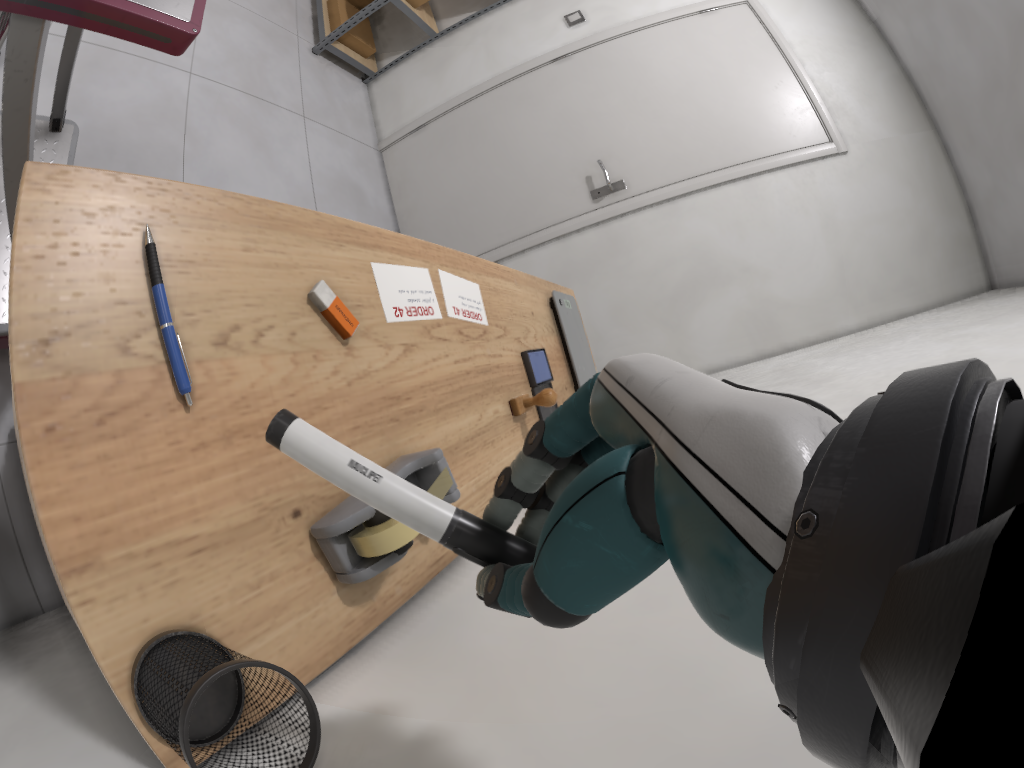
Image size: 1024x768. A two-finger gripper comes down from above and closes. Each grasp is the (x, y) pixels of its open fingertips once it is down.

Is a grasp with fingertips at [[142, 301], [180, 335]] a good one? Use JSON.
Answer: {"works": false, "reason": "slips"}

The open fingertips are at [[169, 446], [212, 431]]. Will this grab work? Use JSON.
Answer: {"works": false, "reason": "misses"}

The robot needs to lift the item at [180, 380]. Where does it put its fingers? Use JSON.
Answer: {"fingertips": [[142, 319], [178, 311]]}

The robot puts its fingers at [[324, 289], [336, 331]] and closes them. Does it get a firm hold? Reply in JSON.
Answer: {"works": false, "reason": "too_narrow"}

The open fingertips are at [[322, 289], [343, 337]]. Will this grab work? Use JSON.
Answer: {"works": false, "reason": "too_narrow"}

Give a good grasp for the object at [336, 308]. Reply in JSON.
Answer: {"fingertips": [[300, 284], [357, 338]]}

